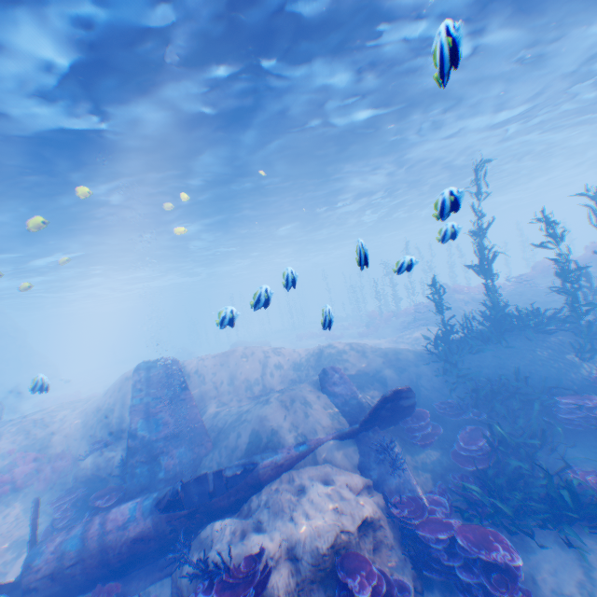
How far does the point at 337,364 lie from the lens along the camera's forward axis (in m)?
13.1

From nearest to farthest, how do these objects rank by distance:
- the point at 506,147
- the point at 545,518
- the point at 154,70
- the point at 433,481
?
1. the point at 545,518
2. the point at 433,481
3. the point at 154,70
4. the point at 506,147

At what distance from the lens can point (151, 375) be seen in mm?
12281

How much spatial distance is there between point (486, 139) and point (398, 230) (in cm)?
3346

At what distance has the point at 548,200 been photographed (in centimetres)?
5578

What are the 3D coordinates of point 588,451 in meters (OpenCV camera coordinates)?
(7.65, 4.03, 7.89)

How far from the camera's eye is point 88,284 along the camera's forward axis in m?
39.8

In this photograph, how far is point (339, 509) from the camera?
6.38m

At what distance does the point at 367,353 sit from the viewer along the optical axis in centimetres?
1340

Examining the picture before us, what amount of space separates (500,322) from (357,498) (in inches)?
349

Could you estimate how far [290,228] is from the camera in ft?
108

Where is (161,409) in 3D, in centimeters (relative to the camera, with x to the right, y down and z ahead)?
(-506, 413, 1105)

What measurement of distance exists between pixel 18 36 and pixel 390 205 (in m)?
30.7

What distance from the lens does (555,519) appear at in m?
6.70

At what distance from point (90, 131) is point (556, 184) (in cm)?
5401

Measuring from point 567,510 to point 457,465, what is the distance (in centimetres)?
253

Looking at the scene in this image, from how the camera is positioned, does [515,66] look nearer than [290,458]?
No

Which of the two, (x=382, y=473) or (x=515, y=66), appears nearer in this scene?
(x=382, y=473)

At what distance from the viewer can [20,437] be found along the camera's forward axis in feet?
46.4

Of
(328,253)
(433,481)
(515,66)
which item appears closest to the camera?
(433,481)

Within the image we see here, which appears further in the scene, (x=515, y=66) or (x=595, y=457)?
(x=515, y=66)

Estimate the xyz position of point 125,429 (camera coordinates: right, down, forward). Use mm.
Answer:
(-7681, 5818, 13250)

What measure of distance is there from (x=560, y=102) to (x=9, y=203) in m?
29.7
